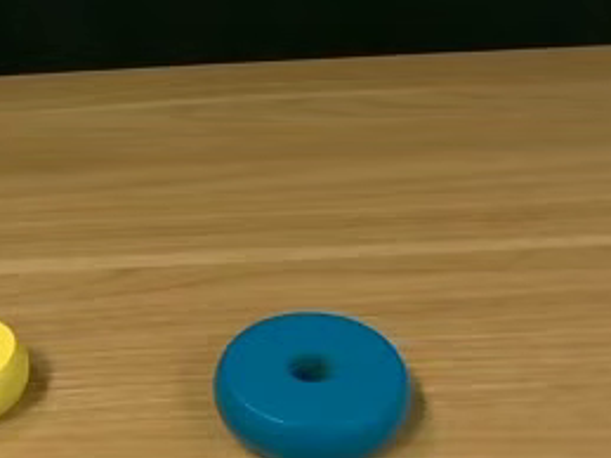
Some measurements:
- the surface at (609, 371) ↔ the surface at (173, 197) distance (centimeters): 21.8
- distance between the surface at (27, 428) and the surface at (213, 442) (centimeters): 6.8
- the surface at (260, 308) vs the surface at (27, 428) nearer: surface at (27, 428)
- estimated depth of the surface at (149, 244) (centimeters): 42.3
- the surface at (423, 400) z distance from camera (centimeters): 33.8
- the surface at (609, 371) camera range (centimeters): 35.5
